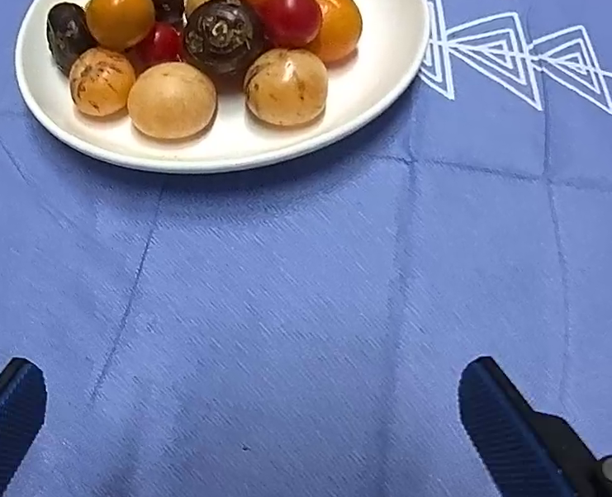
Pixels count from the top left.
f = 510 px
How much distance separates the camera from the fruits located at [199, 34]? ~236 millimeters.
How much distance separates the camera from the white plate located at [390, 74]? ~265 millimeters.
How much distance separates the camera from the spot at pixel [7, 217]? ~250 millimeters.
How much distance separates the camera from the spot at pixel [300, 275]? ~242 millimeters.
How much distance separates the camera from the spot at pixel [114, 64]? ~244 millimeters.
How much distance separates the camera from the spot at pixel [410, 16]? ~282 millimeters.
